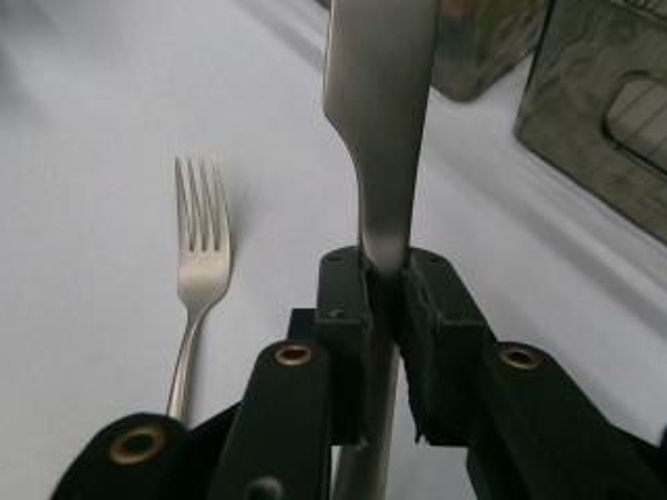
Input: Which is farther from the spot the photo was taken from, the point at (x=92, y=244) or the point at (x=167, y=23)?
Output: The point at (x=167, y=23) is the farther one.
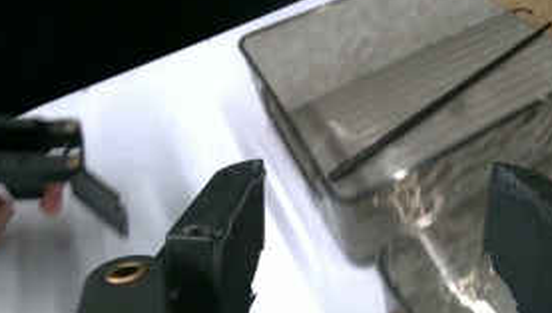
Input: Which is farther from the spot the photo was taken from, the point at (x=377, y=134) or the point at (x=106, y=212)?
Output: The point at (x=377, y=134) is the farther one.
